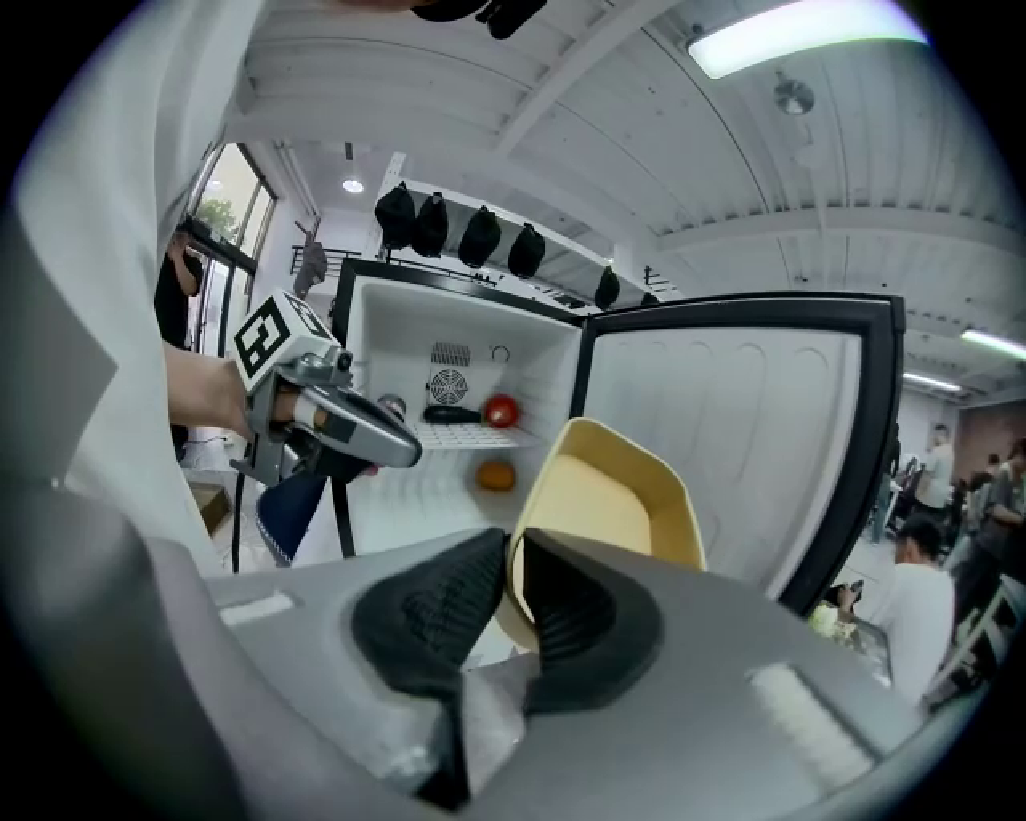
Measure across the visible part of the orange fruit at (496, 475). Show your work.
Physical span ≈ 10.3 cm
Edge pixels: (475, 475), (515, 475)
Span in the image = 515 - 475 = 40 px
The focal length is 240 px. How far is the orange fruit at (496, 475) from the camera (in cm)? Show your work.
Distance from the camera = focal length * physical span / span in the image = 240 * 10.3 / 40 = 61.8 cm
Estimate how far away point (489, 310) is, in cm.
37.0
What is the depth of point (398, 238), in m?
0.75
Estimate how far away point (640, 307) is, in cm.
29.7
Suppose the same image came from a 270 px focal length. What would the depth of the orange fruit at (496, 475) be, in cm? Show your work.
Distance from the camera = focal length * physical span / span in the image = 270 * 10.3 / 40 = 69.5 cm
